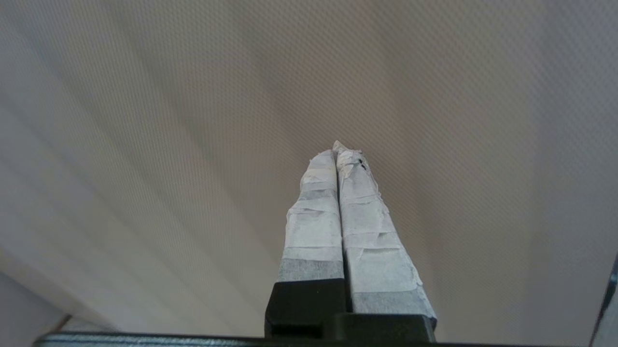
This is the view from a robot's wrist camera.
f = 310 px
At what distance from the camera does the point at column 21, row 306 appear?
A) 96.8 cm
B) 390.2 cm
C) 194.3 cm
A)
